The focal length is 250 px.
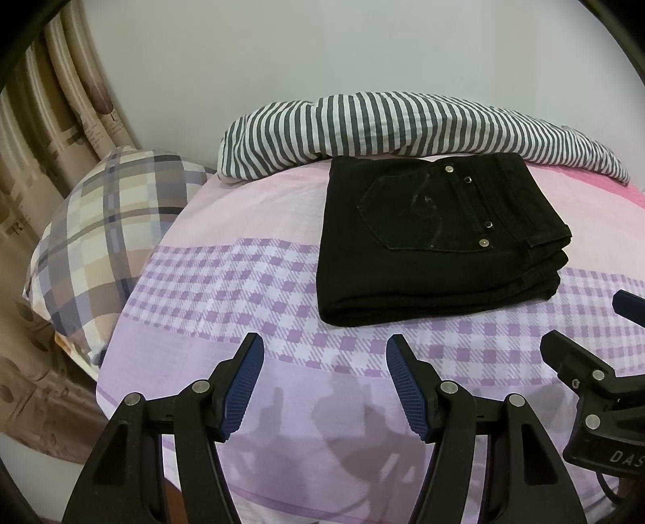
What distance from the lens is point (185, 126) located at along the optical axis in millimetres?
541

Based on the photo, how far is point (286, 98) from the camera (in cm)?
46.8

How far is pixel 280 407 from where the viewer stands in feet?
0.603

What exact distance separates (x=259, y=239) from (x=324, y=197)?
10.7cm

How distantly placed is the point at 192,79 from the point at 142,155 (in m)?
0.236

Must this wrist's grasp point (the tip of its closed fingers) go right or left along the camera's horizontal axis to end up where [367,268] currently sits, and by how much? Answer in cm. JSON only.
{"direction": "right", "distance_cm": 3.7}

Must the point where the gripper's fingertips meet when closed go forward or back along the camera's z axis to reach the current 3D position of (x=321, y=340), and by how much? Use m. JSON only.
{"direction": "forward", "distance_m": 0.085}

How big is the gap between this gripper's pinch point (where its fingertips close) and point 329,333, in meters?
0.090

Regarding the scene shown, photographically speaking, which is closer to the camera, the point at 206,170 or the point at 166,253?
the point at 166,253

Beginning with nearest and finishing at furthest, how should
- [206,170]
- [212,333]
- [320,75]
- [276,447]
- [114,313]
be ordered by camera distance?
[276,447]
[212,333]
[114,313]
[320,75]
[206,170]

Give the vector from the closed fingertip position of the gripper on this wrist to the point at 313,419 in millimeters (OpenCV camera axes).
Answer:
(-8, 83, 43)

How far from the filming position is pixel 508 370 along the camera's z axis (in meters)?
0.155

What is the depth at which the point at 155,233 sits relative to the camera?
37.6 cm

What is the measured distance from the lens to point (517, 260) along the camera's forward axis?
173 millimetres

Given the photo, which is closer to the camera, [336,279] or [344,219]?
[336,279]

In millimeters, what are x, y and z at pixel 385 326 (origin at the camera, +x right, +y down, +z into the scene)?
(55, 48, 210)

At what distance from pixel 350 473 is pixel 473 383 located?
0.120m

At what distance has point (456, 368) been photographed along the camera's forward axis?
0.171 meters

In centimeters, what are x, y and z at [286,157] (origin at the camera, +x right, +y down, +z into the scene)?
(-6.0, -19.1, 37.6)

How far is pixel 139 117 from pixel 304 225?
0.725 m

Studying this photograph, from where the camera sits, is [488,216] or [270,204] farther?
[270,204]

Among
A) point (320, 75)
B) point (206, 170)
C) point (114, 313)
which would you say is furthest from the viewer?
point (206, 170)

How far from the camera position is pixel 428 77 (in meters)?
0.364

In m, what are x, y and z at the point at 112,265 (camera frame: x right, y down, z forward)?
(-0.362, -0.011, 0.309)

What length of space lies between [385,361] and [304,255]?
0.146 metres

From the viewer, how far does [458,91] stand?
36.5cm

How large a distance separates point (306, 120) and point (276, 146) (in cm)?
6.7
